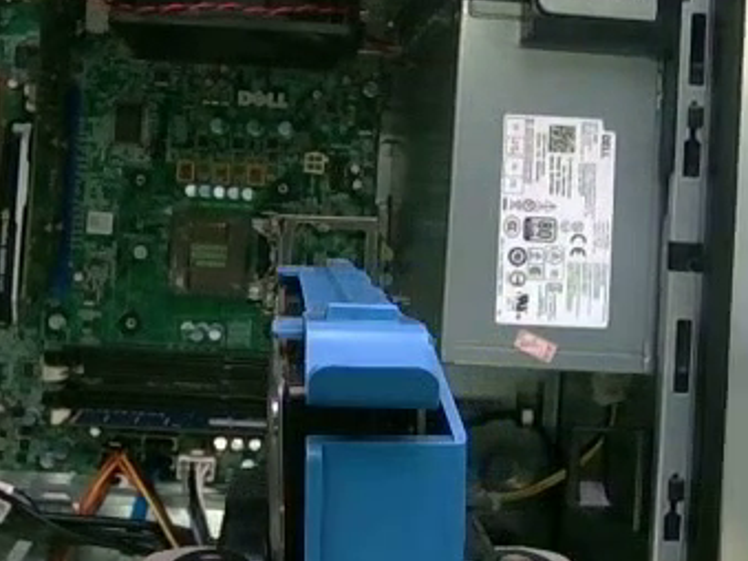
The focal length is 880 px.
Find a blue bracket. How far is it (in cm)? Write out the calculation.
Position in the image: (387, 493)
Endpoints: (308, 461), (464, 447)
Apparent size = √((464 - 308)² + (461 - 447)²) = 157 px
Actual size ≈ 2.0 cm
Distance = focal length × actual size / apparent size = 880 × 2.0 / 157 = 11.2 cm
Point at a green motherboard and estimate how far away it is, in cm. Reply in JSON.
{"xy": [111, 206], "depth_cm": 46.0}
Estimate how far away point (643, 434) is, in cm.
32.2
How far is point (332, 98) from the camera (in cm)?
46.5
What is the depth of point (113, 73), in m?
0.462
